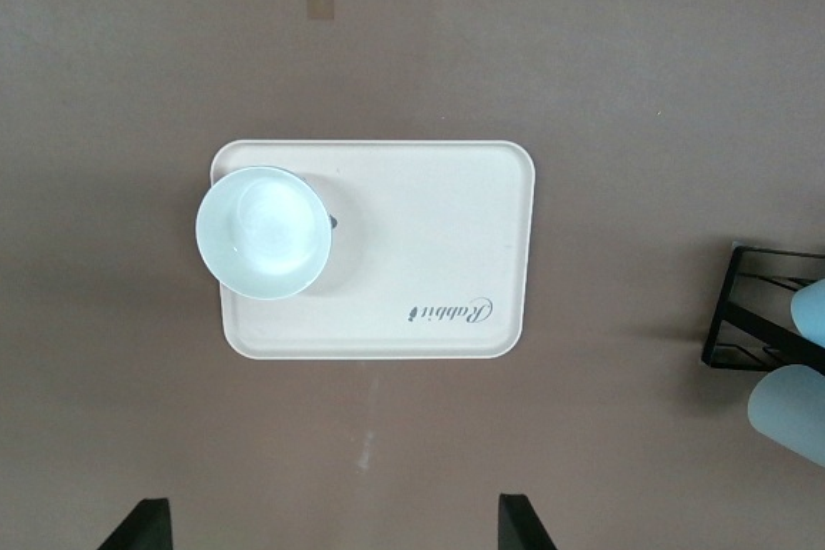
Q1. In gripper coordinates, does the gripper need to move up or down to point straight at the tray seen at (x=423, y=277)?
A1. It's up in the gripper's frame.

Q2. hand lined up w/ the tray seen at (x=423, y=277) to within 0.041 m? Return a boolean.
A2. False

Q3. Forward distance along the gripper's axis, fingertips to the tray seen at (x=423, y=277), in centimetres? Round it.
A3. It's 40 cm.

